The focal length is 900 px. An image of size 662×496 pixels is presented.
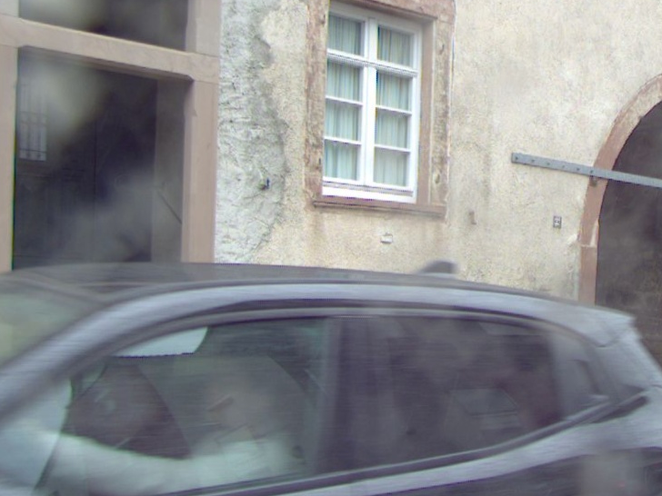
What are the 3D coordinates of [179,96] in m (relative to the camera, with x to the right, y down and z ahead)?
(-1.03, -1.00, 6.43)

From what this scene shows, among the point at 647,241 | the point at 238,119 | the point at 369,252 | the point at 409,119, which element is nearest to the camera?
the point at 238,119

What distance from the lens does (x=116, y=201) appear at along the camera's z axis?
311 inches

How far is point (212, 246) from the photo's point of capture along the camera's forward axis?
20.7 feet

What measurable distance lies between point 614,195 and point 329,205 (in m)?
7.45

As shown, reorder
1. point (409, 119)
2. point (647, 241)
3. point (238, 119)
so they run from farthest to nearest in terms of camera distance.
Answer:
point (647, 241) → point (409, 119) → point (238, 119)

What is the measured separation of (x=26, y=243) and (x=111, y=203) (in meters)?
0.76

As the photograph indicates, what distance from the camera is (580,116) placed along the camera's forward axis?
8289 millimetres

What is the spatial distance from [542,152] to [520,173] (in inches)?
14.1

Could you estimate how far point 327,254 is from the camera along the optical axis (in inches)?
267

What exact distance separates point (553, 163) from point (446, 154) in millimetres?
1191

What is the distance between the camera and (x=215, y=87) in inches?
249

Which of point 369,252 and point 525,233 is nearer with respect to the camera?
point 369,252

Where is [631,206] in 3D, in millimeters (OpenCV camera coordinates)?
(4350, -579, 12687)

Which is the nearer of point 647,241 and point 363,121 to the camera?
point 363,121

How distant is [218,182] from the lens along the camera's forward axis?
6353 mm

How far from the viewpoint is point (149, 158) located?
797 centimetres

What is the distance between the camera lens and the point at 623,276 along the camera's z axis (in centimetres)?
1275

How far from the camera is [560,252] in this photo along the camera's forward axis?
818cm

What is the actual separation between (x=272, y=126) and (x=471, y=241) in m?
2.04

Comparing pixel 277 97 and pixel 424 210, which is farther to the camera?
pixel 424 210

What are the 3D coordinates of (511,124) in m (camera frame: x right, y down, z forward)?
(1.59, -1.03, 7.83)

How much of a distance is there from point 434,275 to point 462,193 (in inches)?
28.8
